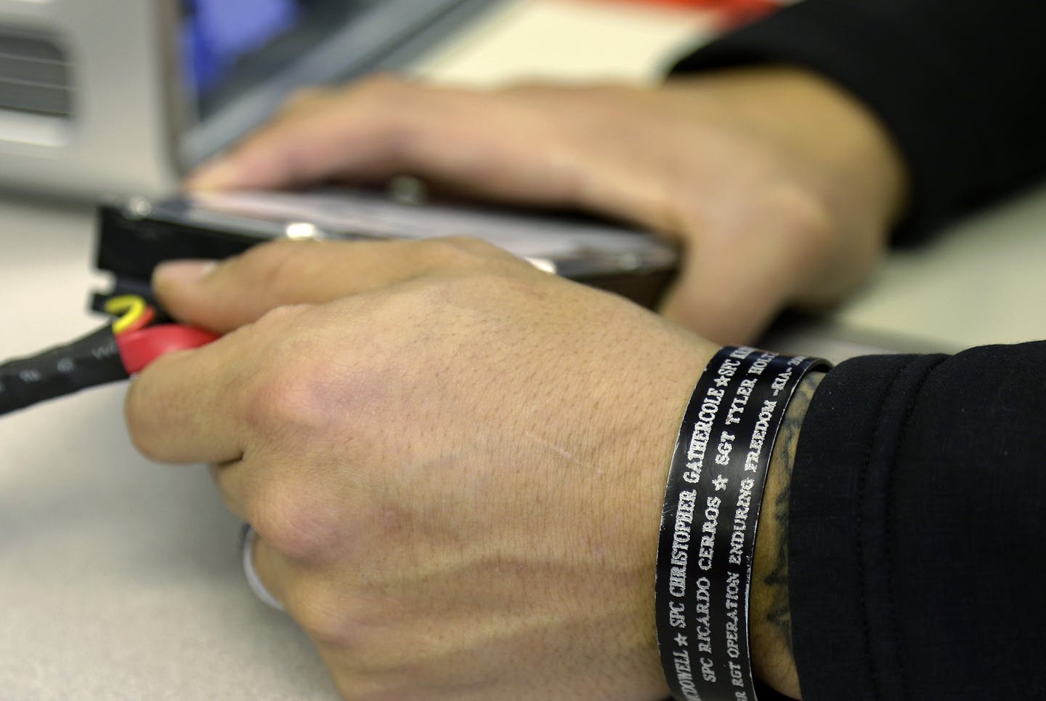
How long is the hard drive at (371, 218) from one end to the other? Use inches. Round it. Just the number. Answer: 5
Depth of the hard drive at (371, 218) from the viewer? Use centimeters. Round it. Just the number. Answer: 38
